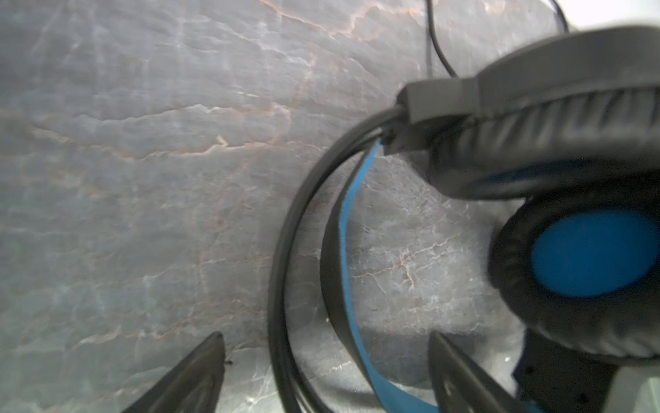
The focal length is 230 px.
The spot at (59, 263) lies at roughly 9.5 cm from the camera.
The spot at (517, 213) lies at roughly 15.5 cm from the camera.
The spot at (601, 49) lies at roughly 8.0 cm from the camera.
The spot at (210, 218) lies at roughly 11.6 cm from the camera.
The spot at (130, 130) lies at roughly 11.1 cm from the camera.
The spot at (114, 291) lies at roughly 10.0 cm from the camera.
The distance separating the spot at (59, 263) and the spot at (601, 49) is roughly 21.9 cm.
